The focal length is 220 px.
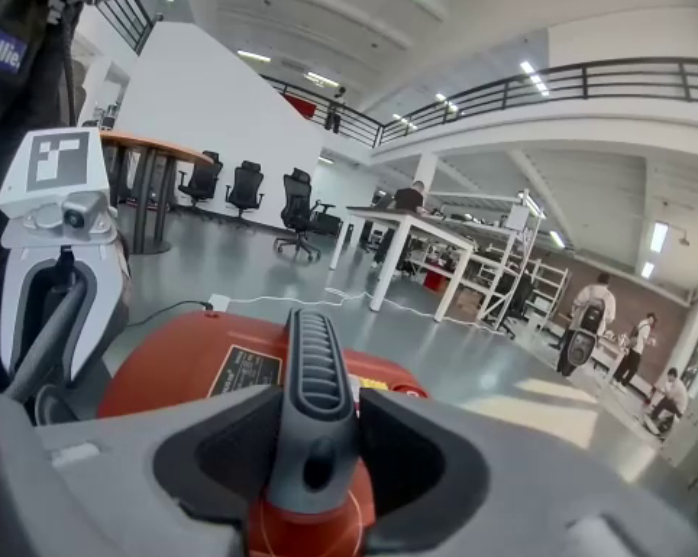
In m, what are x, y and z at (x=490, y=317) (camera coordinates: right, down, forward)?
(2.108, 0.574, 2.990)

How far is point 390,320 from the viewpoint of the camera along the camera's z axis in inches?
59.17

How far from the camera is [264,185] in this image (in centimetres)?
357.2

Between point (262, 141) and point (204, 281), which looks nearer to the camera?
point (204, 281)

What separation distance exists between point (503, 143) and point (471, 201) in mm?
950

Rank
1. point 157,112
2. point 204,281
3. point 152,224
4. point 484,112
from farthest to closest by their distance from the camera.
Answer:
point 484,112 → point 157,112 → point 152,224 → point 204,281

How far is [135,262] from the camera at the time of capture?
3.167 ft

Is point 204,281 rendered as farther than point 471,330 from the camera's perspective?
No

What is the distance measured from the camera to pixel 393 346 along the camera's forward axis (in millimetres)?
1139

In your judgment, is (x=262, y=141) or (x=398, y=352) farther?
(x=262, y=141)

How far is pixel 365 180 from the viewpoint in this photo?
6.317 metres

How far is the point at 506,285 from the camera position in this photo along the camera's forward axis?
2.921 metres

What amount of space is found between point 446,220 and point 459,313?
4.758 ft

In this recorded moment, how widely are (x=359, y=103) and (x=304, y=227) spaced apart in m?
7.085

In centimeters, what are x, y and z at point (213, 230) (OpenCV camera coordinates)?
(-170.0, -61.3, 240.5)

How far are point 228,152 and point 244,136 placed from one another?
396 millimetres

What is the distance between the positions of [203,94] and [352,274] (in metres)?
3.802

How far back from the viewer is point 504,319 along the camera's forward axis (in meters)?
3.187

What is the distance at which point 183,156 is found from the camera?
120.9cm

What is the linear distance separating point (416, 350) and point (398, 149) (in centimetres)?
459.9

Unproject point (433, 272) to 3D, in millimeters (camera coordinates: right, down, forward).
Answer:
(1473, -99, 3719)

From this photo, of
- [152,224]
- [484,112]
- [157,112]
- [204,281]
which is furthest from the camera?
[484,112]

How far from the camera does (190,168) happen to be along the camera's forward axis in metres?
2.893
